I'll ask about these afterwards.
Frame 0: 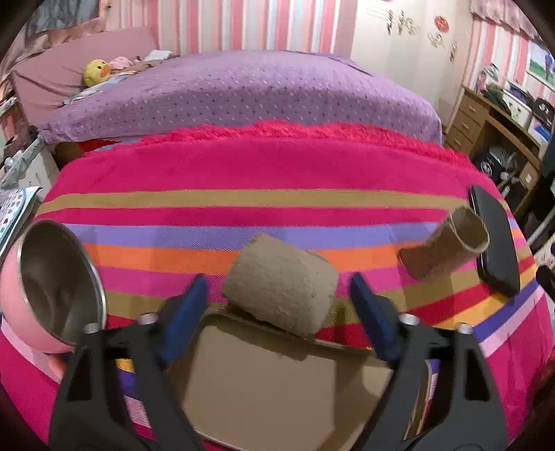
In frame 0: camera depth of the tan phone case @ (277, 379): 9.1 centimeters
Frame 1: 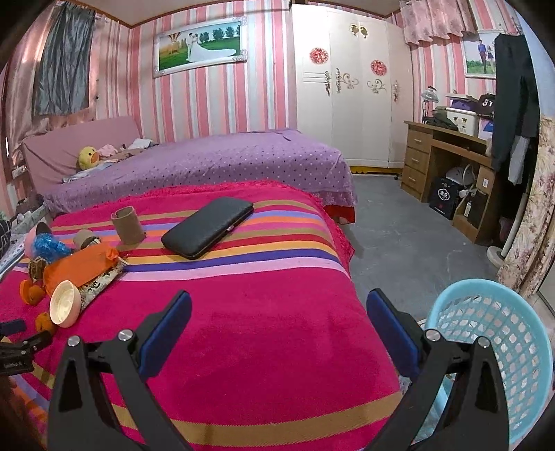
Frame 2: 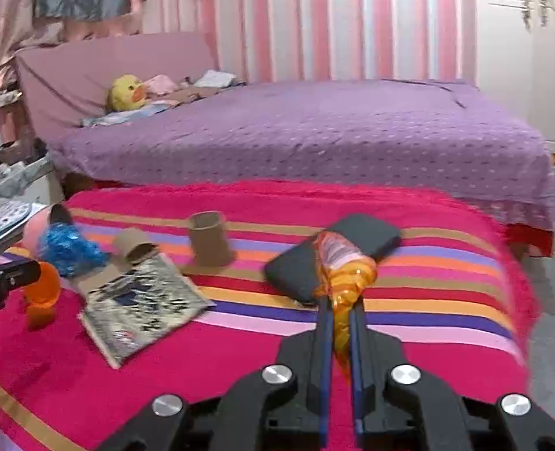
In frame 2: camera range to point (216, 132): 122.9 centimeters
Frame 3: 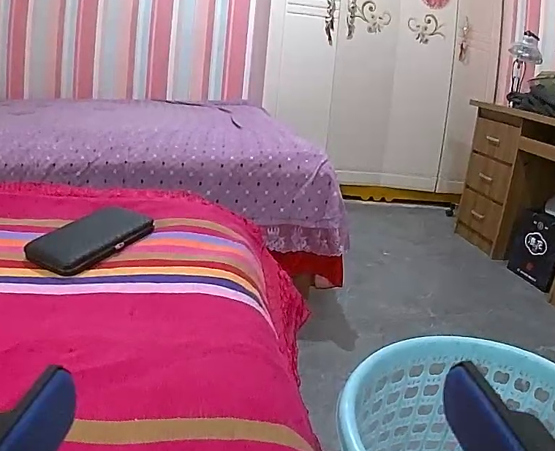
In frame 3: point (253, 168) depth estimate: 118.5 centimeters
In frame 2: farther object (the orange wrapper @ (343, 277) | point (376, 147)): point (376, 147)
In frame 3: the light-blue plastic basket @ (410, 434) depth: 40.0 centimeters
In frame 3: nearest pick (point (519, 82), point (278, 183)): point (278, 183)
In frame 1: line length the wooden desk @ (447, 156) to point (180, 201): 210.2 centimeters
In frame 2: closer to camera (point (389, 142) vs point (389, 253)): point (389, 253)
